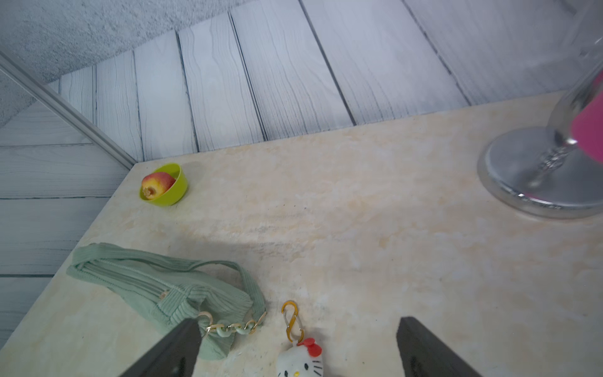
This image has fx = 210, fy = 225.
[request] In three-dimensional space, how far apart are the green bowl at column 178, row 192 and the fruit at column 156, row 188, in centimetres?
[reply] Best guess: 4.1 cm.
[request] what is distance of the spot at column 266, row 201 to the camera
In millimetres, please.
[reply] About 421 mm.
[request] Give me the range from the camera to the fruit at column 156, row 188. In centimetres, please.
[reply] Somewhere near 44.8 cm.
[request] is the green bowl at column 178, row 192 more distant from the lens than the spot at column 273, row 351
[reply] Yes.
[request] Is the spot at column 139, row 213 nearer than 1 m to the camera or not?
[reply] Yes.
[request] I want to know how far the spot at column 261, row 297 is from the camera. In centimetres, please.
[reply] It's roughly 31.6 cm from the lens.
